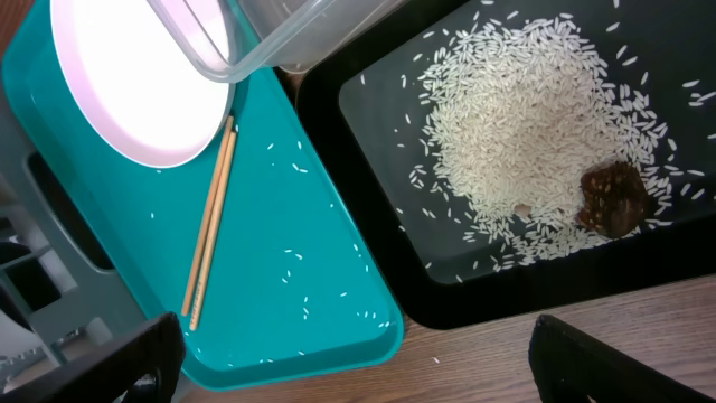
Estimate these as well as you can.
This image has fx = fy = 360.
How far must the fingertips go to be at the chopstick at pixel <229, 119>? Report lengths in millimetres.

approximately 239 millimetres

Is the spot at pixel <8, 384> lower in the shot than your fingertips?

yes

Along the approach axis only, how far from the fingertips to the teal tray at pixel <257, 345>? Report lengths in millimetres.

approximately 205 millimetres

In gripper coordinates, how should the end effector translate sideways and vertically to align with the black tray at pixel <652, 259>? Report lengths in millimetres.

right 172 millimetres / down 47 millimetres

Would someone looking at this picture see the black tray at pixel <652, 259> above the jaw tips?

yes

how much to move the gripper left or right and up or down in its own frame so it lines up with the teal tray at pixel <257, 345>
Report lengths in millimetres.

left 102 millimetres / down 220 millimetres

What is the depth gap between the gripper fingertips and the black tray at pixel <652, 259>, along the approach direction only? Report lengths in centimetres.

approximately 10.5 centimetres

